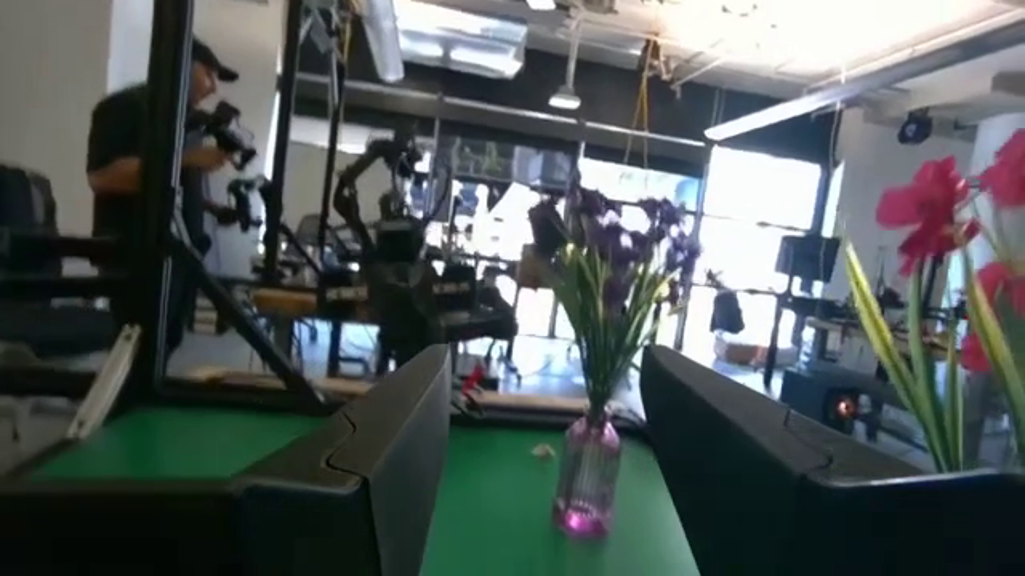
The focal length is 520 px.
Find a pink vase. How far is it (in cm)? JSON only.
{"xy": [588, 472], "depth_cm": 50.4}
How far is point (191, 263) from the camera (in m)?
0.727
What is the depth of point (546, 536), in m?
0.496
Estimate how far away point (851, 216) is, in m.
4.235
